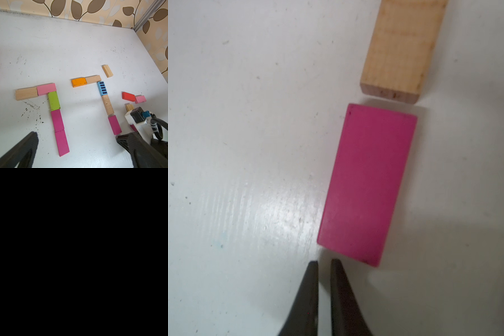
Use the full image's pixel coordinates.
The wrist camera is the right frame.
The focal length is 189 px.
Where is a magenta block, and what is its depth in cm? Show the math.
Pixel: (366, 183)
Edge pixels: (331, 176), (399, 191)
Size in the image = √((399 - 331)² + (191 - 176)²) = 70 px
True size ≈ 2.9 cm
Depth = focal length · true size / size in the image = 189 · 2.9 / 70 = 7.8 cm
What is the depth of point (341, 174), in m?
0.084
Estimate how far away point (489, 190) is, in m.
0.084
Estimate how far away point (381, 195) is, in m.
0.080
